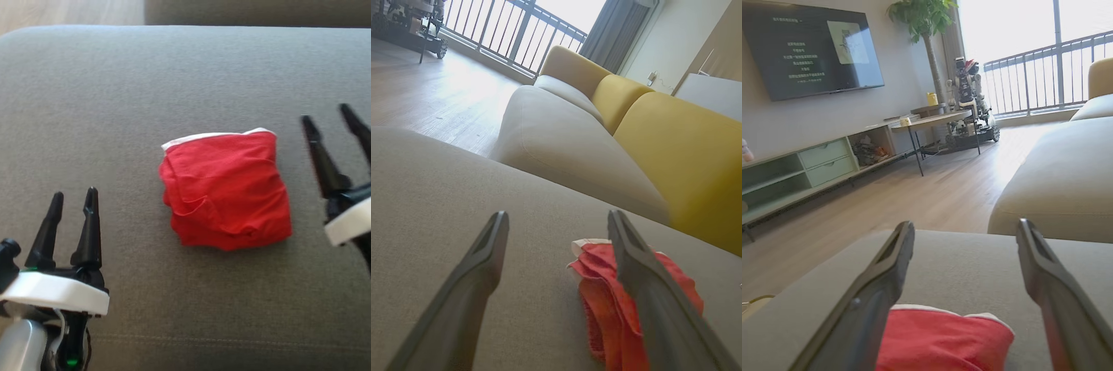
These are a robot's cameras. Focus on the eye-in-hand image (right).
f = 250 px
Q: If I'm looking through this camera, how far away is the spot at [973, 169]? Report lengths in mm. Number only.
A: 1967
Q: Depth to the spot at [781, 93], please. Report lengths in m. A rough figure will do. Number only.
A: 2.09
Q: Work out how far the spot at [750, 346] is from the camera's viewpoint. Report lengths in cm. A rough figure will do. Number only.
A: 37
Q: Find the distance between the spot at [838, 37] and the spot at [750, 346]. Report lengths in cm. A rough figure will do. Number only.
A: 260
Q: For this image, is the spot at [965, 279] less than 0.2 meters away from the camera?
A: no
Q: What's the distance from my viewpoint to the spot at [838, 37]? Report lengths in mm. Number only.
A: 2382
